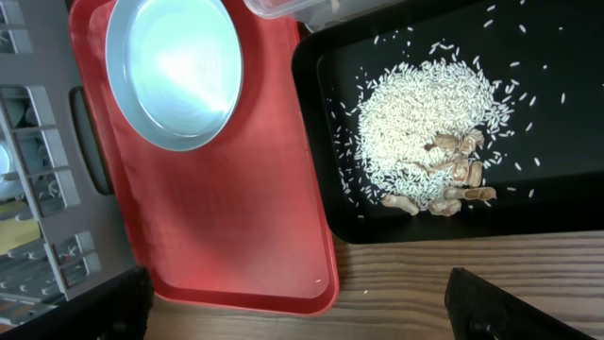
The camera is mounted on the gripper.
From the wrist camera view, is the black tray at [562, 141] on the gripper's left side? Reply YES or NO. Answer: NO
how much further forward from the gripper tips to the black tray Answer: 152mm
